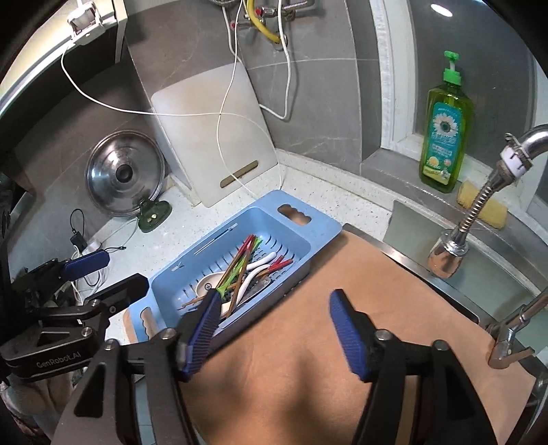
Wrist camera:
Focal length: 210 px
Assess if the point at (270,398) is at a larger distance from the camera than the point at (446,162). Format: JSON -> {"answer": false}
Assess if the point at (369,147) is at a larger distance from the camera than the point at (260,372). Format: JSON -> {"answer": true}
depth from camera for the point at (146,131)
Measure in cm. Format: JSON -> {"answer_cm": 56.8}
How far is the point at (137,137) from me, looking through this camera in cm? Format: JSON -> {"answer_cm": 54.8}
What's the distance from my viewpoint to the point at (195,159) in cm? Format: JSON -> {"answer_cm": 49.6}
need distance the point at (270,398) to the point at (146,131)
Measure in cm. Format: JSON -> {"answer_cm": 80.8}
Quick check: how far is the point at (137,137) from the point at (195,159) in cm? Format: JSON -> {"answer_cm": 29.8}
